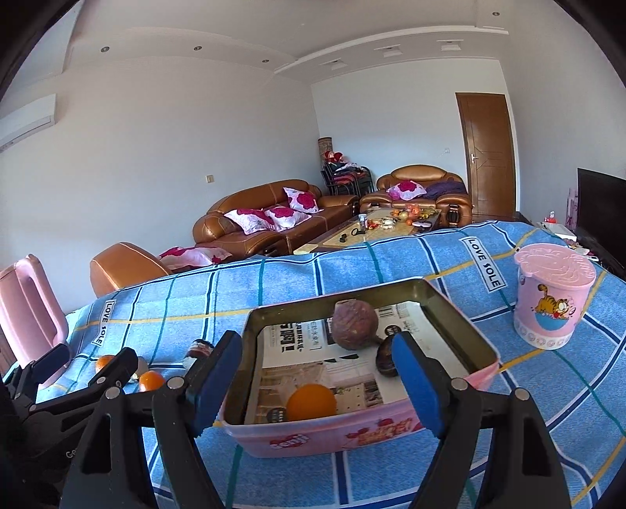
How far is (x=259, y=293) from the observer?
312 mm

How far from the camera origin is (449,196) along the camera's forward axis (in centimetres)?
265.2

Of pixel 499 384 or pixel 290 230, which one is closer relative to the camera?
pixel 499 384

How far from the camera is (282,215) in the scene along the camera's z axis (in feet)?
8.16

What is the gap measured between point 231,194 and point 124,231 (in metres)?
1.40

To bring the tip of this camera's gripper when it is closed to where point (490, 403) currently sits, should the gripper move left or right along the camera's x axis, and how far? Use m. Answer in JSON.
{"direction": "right", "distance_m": 0.062}

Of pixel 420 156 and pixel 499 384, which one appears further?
pixel 420 156

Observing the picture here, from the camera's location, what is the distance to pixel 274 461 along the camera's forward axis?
13.4 centimetres

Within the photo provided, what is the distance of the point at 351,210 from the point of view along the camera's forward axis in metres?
3.22

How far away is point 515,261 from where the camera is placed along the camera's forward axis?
18.3 centimetres

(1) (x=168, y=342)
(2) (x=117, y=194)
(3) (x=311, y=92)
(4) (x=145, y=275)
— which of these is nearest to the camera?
(1) (x=168, y=342)

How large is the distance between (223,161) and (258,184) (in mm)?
623

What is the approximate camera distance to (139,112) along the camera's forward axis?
1.55m

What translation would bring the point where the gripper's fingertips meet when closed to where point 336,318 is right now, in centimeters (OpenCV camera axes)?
(1.8, 1.0, 9.3)

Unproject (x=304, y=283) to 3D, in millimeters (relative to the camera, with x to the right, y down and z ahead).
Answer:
(-14, 18, 308)

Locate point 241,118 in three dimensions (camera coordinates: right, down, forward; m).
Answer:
(-0.993, -2.029, 2.671)

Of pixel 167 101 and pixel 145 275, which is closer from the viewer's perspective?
pixel 145 275

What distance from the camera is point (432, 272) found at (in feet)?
0.96

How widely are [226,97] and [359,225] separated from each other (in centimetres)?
249.1

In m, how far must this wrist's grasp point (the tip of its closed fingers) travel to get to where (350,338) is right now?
0.09

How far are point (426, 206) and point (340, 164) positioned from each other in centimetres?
182.2

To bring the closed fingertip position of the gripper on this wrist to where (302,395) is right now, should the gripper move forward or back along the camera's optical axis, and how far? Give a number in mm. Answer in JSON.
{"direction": "forward", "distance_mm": 31}

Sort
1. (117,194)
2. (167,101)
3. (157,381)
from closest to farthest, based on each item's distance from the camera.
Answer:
(157,381), (117,194), (167,101)

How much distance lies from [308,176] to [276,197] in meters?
1.25

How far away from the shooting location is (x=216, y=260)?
4.683 feet

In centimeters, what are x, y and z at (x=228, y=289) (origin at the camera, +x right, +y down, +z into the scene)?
(-12.2, 2.7, 31.9)

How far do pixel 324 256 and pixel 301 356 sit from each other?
148 millimetres
